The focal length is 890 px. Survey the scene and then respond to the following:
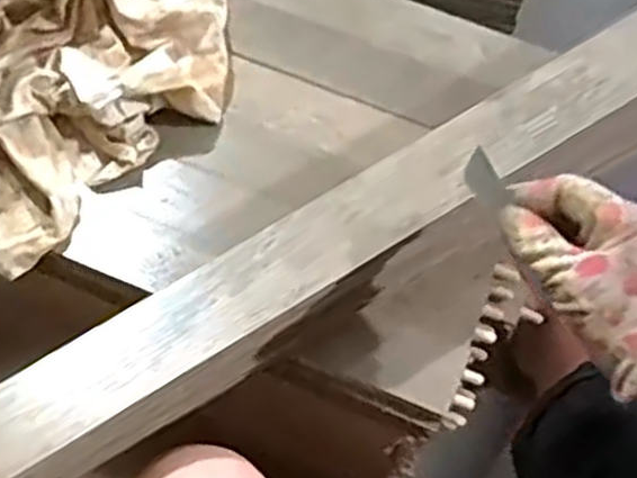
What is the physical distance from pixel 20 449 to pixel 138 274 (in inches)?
7.55

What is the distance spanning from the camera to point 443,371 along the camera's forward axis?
0.638 metres

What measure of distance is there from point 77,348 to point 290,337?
0.144 m

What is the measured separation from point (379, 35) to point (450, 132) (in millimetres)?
156

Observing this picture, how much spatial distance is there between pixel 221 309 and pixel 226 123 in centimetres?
21.0

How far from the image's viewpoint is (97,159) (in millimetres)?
680

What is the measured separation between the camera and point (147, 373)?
0.518 m

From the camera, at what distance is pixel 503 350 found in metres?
0.968

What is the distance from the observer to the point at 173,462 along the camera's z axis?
0.568 meters

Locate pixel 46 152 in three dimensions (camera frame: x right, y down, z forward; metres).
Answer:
(-0.203, -0.065, 0.656)

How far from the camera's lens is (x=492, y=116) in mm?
633

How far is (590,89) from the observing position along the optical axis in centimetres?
64.7

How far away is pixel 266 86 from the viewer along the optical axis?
28.56 inches

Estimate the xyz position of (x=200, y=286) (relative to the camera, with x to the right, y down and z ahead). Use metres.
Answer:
(-0.075, 0.030, 0.559)

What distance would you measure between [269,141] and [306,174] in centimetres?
4.0

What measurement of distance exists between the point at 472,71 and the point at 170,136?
0.802 ft

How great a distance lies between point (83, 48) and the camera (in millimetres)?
681

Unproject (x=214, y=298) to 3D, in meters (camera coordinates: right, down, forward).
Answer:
(-0.066, 0.038, 0.553)
